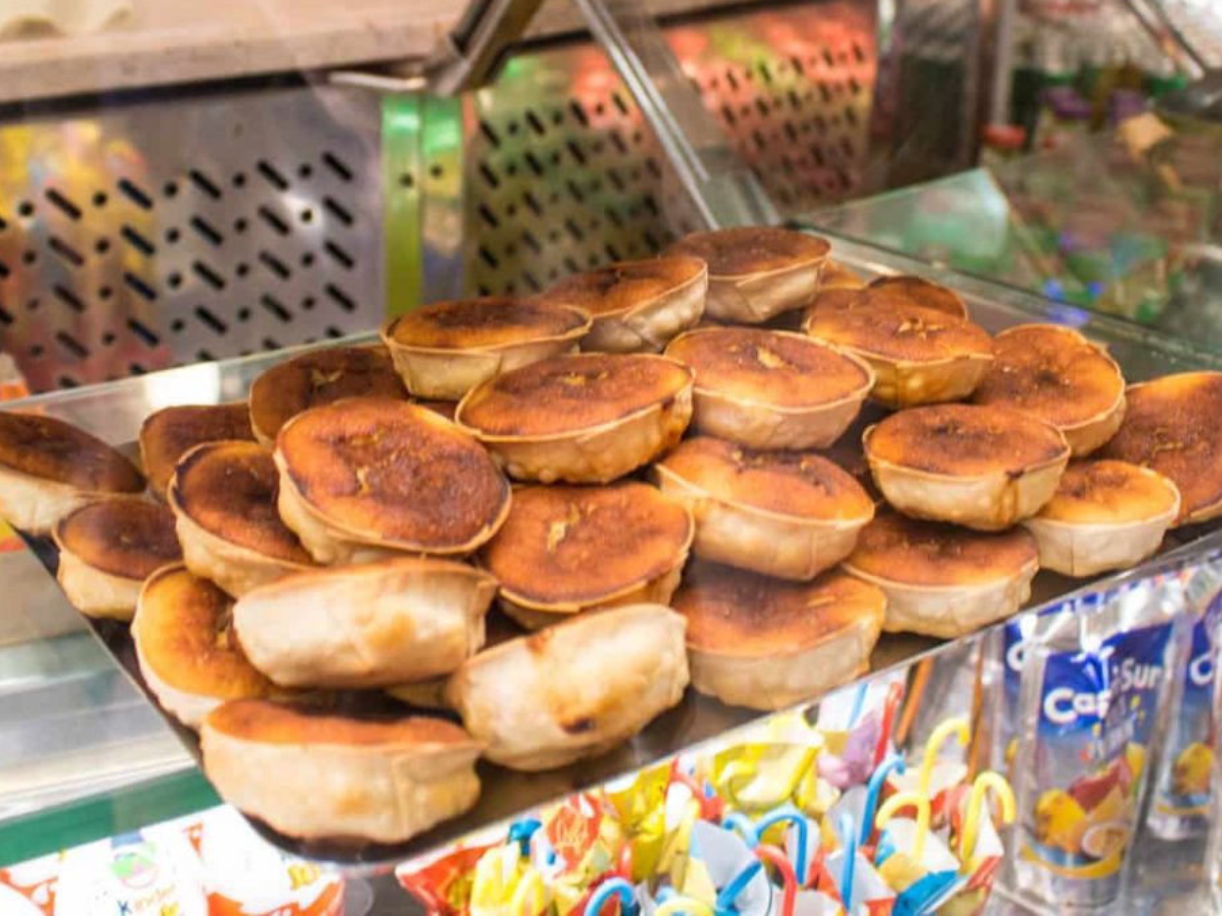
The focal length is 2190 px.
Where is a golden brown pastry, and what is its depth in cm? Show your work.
Position in the image: (771, 386)
Edges: (667, 354), (859, 404)
Size in pixels = √((859 - 667)² + (404 - 354)²) = 198 px
Physical size ≈ 7.1 cm
Depth = focal length × physical size / size in pixels = 2190 × 7.1 / 198 = 78.5 cm
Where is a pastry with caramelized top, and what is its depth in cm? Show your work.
Position in the image: (338, 770)
Edges: (202, 754), (477, 787)
Size in pixels = √((477 - 202)² + (787 - 754)²) = 277 px
Physical size ≈ 8.3 cm
Depth = focal length × physical size / size in pixels = 2190 × 8.3 / 277 = 65.6 cm
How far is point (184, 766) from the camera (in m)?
0.69
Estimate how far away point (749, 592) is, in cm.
74.5
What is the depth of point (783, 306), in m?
0.86
